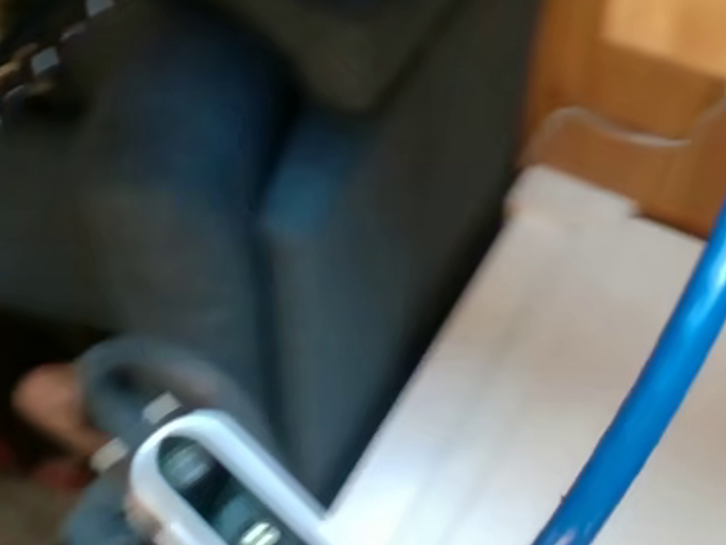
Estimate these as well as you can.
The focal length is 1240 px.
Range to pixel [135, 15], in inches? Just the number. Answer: 52.0
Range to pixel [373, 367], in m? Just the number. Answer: 1.780
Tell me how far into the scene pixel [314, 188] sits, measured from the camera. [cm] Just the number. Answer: 132.1
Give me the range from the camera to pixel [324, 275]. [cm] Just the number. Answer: 139.2
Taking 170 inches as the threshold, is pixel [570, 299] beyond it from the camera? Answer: No.
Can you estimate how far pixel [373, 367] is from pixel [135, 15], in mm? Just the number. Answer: 667
